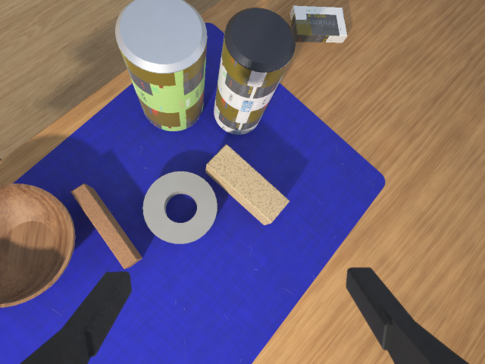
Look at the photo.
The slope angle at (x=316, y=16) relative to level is 0°.
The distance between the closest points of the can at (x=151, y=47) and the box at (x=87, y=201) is 8.9cm.
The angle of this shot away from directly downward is 15°.
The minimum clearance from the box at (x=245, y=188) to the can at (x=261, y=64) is 2.4cm.
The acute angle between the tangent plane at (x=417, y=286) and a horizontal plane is 0°.
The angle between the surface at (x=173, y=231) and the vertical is 90°.
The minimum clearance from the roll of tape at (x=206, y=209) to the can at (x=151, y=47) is 4.8cm.
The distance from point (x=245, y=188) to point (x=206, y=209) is 4.4cm.
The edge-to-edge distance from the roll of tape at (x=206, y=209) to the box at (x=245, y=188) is 1.0cm.
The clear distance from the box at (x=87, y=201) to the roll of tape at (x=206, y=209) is 2.3cm.
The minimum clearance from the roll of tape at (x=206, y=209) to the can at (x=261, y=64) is 6.2cm.
